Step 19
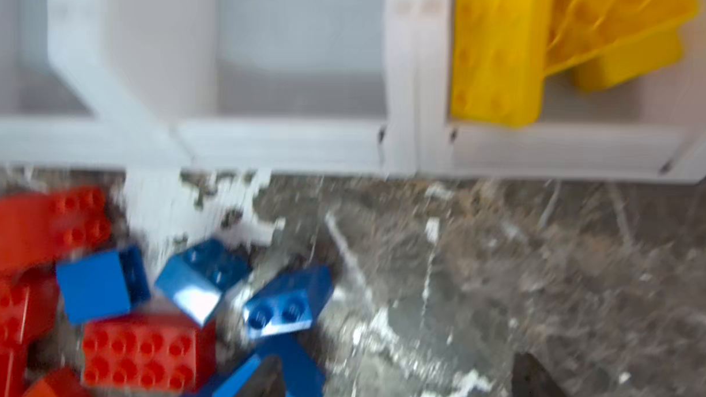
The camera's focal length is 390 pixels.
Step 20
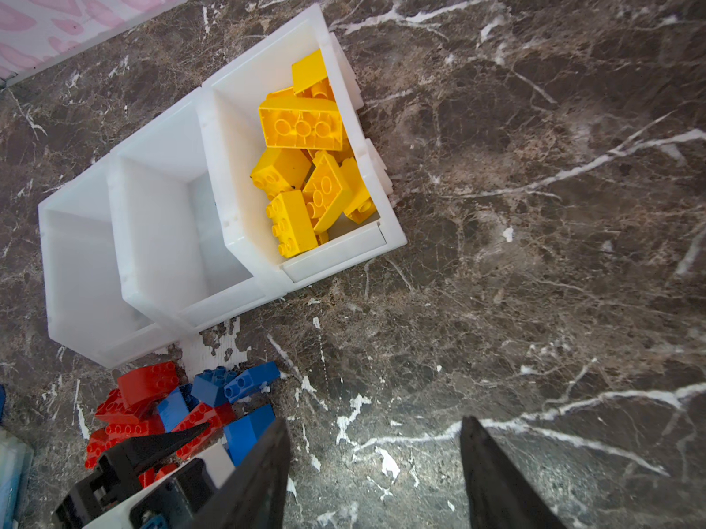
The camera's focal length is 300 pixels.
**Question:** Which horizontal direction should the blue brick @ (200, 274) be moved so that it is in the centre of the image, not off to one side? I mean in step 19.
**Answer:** Right.

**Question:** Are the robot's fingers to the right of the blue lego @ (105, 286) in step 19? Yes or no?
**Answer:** Yes.

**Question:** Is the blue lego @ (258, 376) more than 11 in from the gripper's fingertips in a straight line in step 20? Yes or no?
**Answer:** No.

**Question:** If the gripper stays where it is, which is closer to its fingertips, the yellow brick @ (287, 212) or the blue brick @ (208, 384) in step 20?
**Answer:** The yellow brick.

